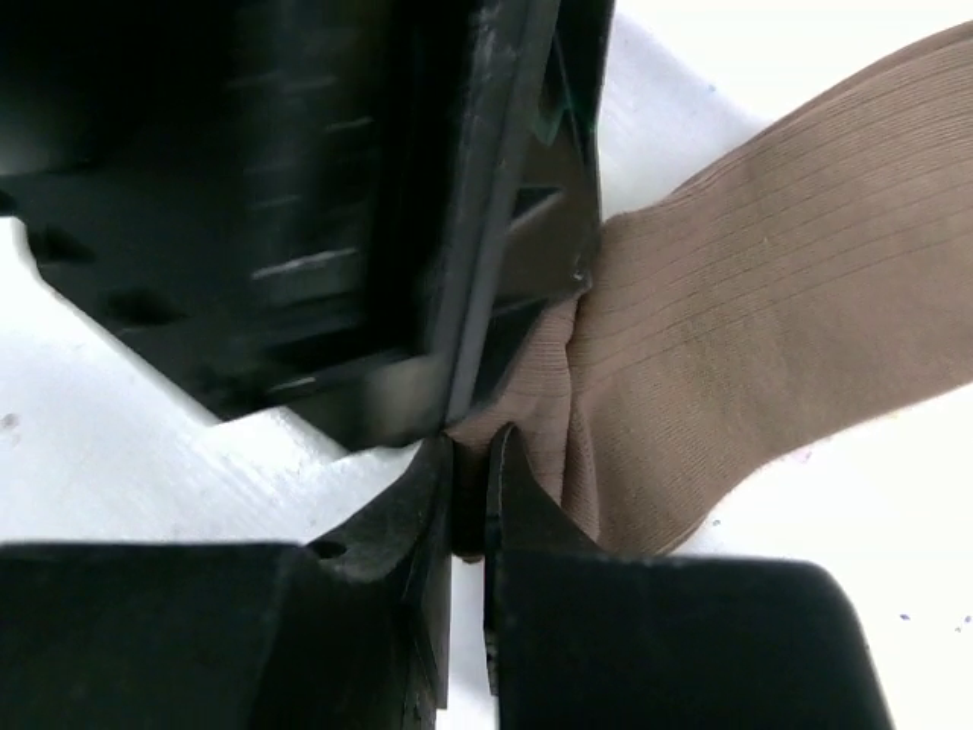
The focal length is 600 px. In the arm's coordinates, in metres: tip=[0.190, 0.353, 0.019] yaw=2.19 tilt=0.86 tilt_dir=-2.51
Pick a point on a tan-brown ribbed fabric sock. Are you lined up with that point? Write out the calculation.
Tan-brown ribbed fabric sock: pixel (785, 303)
Where the gripper would land, going straight down: (480, 430)
Gap right in the picture ~ 0.080 m
Gap up in the picture ~ 0.033 m
Picture right, in the arm's axes = (cos(yaw), sin(yaw)) = (cos(2.19), sin(2.19)) = (-0.580, 0.814)
Picture up, in the arm's axes = (-sin(yaw), cos(yaw)) = (-0.814, -0.580)
Move = gap right * picture right + gap up * picture up = 0.080 * (-0.580, 0.814) + 0.033 * (-0.814, -0.580) = (-0.073, 0.046) m
New position = tip + move = (0.190, 0.353) + (-0.073, 0.046) = (0.117, 0.399) m
Length of the move = sqrt((-0.073)**2 + 0.046**2) = 0.086 m
Lined up (within 0.02 m)? 0.086 >= 0.02, so no
